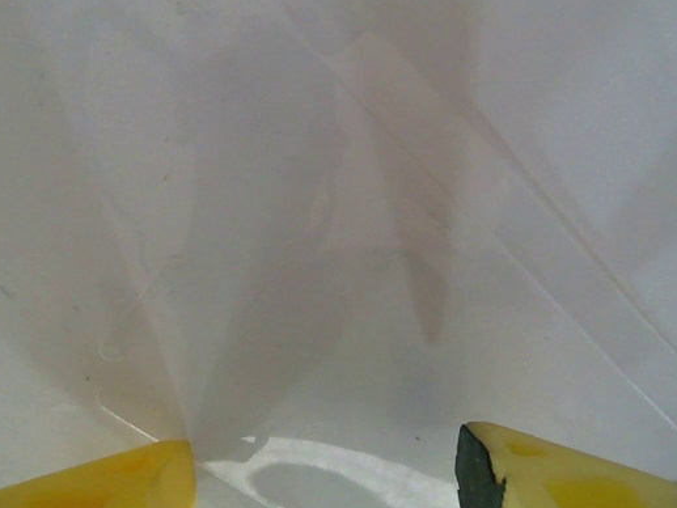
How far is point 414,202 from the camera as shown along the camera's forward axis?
3.53 inches

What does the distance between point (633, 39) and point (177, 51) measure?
0.075 metres

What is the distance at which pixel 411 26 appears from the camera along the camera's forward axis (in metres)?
0.082

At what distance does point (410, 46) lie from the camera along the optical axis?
8.3 centimetres

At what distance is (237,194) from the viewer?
0.085 metres

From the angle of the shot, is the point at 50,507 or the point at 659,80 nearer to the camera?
the point at 50,507

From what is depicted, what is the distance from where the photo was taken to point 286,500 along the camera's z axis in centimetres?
10.2

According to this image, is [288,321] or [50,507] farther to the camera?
[288,321]

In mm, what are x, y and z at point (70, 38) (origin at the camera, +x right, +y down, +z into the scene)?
(-40, -32, 75)

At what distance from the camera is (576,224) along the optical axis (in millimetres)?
95

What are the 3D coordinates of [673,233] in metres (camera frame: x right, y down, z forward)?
(0.063, -0.004, 0.099)

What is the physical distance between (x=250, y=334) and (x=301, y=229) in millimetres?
21

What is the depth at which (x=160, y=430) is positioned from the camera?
0.094m

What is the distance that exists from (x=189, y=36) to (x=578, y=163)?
69 millimetres

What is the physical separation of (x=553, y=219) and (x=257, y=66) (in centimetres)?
5.8

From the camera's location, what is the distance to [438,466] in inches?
4.14

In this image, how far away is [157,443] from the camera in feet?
0.281

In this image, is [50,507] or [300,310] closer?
[50,507]

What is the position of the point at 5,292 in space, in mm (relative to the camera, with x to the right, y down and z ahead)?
(-56, 6, 84)

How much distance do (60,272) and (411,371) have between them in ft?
0.213
